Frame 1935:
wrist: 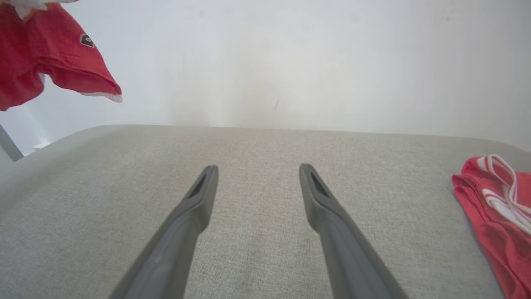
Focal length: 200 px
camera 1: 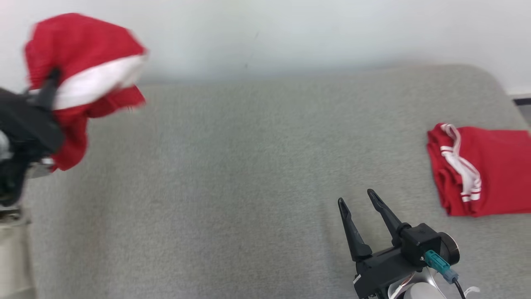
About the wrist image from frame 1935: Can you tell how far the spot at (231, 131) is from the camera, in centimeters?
43.6
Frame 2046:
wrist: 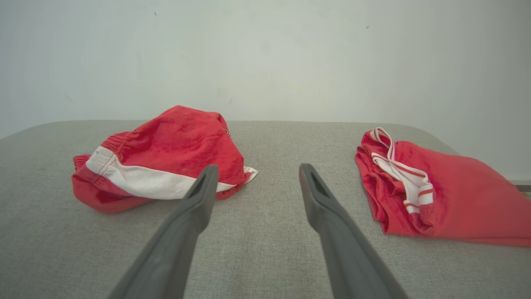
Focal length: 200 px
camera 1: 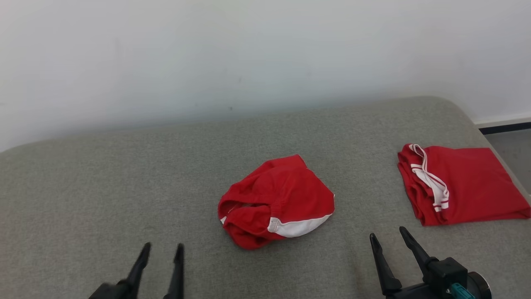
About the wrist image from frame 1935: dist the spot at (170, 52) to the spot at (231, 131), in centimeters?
35.4
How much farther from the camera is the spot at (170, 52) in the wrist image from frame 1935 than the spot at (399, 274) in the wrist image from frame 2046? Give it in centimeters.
39.9
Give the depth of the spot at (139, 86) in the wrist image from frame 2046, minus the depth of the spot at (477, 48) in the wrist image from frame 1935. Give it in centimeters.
22.0
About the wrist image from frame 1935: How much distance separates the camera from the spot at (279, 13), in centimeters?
47.6
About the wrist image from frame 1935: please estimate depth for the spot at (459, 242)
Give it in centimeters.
18.3
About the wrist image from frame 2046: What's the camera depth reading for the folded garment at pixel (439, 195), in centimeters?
22.2
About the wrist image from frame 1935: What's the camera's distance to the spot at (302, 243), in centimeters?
19.4
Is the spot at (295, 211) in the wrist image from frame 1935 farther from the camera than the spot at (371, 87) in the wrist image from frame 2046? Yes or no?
no
